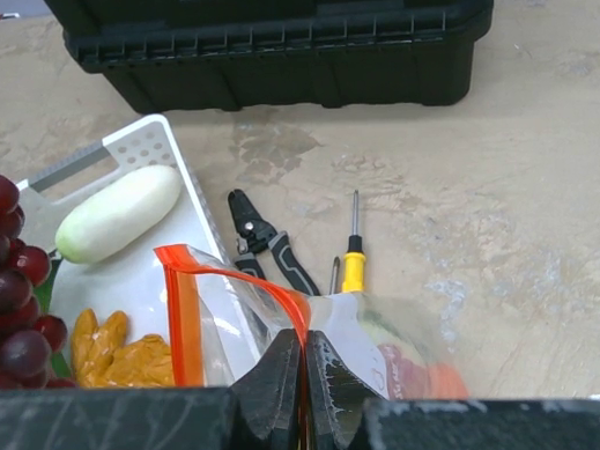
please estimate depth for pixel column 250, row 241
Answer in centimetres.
46.6
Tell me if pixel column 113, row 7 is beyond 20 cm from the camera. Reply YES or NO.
YES.
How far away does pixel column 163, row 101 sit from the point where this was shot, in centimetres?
57.3
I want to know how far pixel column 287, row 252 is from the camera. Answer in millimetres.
448
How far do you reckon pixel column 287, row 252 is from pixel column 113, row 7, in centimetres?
27.9
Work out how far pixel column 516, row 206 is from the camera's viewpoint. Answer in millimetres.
423
